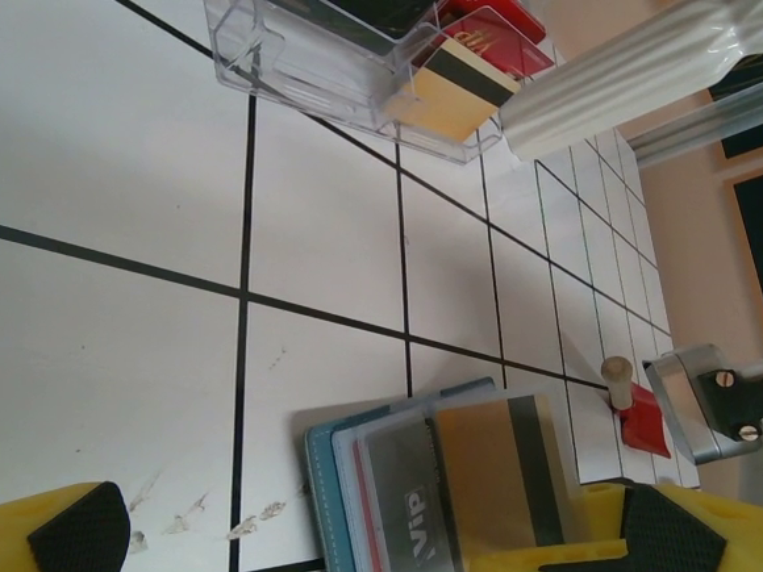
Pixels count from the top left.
Prompt: In this wrist-cam shot, is the holder @ (326, 526) on the left or the right side of the fingers?
Response: left

Prompt: Could you work out how far sideways the hand needs to shift to line up with the tray @ (294, 66), in cm? Say it as you would aloud.
Response: left four centimetres

Prompt: For alignment with the grey card @ (412, 526), how should the TCP move across and up or down in its own frame, in cm? Say it as you would aloud.
Response: right two centimetres; down eleven centimetres

Prompt: how far forward must the claw go to be level with the grey card @ (412, 526)
Answer in cm. Say it as you would aloud.
Response: nine centimetres

